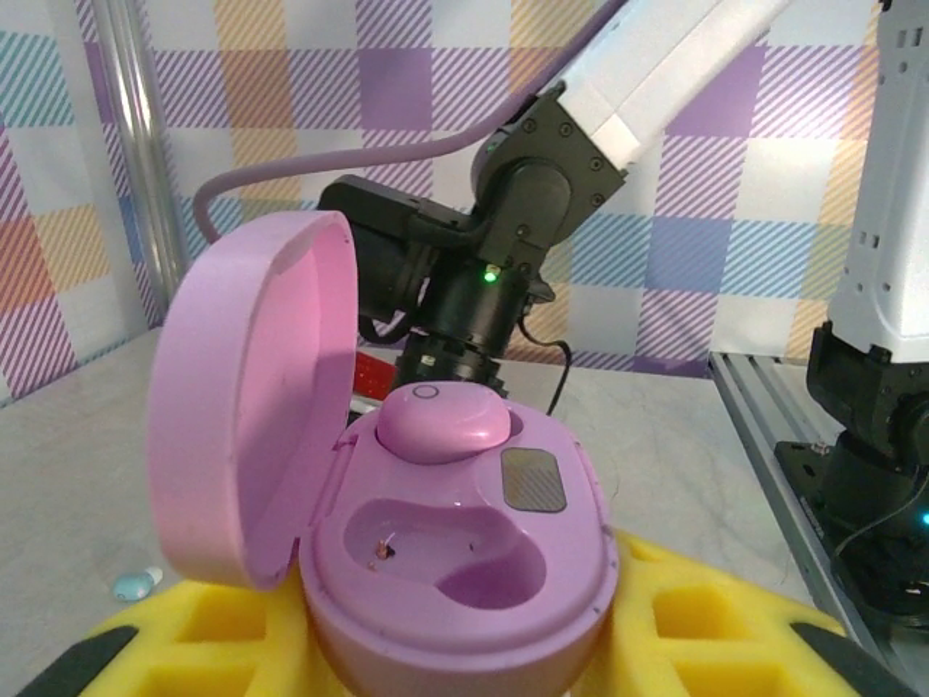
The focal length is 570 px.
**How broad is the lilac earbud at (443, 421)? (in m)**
0.020 meters

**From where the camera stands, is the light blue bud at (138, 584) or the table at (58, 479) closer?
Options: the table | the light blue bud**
the light blue bud

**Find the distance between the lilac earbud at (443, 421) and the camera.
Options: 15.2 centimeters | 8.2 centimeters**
8.2 centimeters

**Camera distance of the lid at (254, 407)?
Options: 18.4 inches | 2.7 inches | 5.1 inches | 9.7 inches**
2.7 inches

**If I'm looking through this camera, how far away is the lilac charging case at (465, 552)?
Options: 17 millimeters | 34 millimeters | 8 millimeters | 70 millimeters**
70 millimeters

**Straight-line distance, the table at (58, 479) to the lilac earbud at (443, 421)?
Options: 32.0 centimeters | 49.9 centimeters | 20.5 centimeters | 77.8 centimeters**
49.9 centimeters

